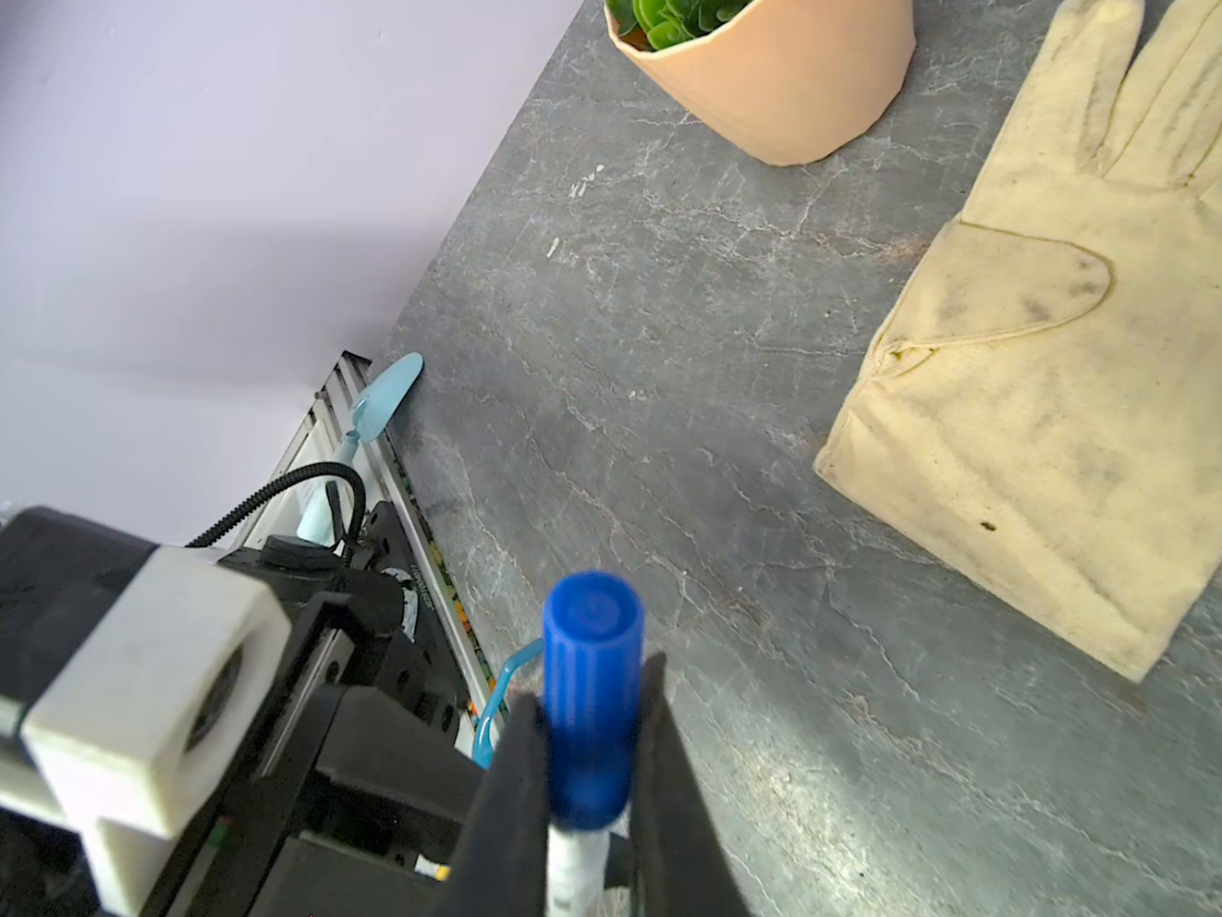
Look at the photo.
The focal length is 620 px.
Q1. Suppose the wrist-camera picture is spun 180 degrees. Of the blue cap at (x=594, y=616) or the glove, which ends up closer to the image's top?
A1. The blue cap

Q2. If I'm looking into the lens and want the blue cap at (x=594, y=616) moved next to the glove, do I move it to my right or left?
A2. Left

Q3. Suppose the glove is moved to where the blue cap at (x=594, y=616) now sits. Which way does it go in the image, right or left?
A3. Left

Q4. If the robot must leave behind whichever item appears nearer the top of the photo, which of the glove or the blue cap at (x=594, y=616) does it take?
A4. The blue cap

